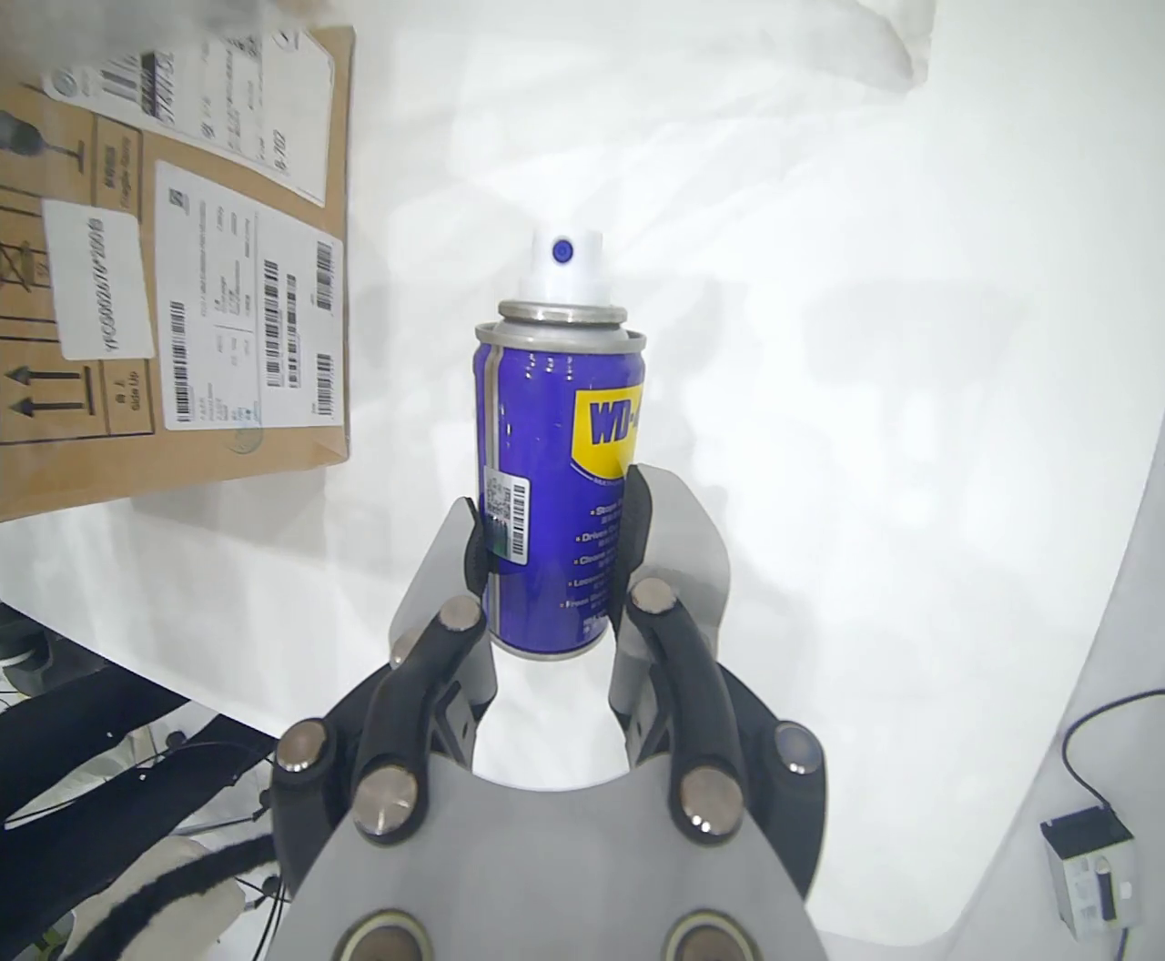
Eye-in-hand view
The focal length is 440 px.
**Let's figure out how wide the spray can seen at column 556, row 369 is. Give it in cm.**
~3.8 cm

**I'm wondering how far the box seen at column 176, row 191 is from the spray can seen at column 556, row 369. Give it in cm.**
~17.5 cm

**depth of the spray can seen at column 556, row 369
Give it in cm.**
~9.2 cm

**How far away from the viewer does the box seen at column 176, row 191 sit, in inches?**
~5.8 in

